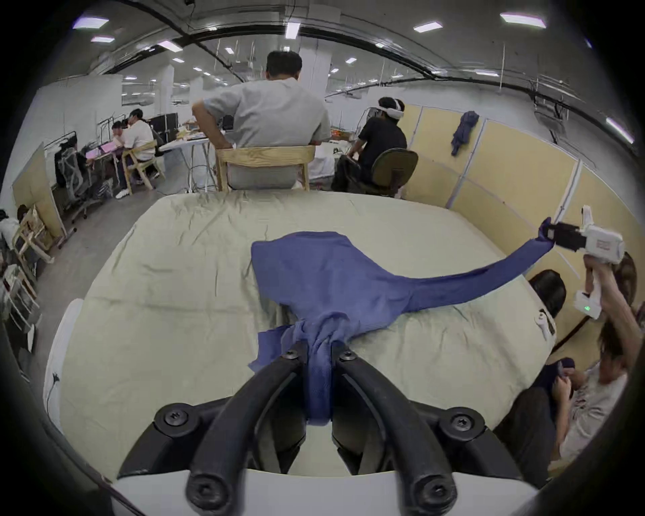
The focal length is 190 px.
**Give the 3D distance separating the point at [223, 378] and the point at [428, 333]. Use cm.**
47.4 cm.

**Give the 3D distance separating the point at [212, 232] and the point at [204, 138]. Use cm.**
100.5 cm.

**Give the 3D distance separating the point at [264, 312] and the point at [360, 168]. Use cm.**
144.0 cm.

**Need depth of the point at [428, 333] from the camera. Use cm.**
41.6 cm.

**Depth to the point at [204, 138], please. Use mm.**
1018 mm.

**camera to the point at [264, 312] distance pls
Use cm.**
40.1 cm.

